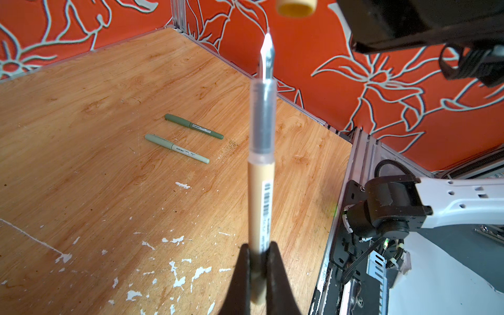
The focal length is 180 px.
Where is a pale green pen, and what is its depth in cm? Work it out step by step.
Position in the image: (153, 138)
Opposite edges: (145, 135), (209, 161)
Apparent size = √((209 - 145)² + (161 - 135)²) = 69 px
Actual size ≈ 14.1 cm
Distance = focal length · actual size / apparent size = 180 · 14.1 / 69 = 36.8 cm
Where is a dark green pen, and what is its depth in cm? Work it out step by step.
Position in the image: (170, 117)
Opposite edges: (164, 115), (223, 136)
Apparent size = √((223 - 164)² + (136 - 115)²) = 63 px
Actual size ≈ 14.0 cm
Distance = focal length · actual size / apparent size = 180 · 14.0 / 63 = 40.0 cm
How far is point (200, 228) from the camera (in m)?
0.31
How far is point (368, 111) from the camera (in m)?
0.54
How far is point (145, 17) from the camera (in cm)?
56.2
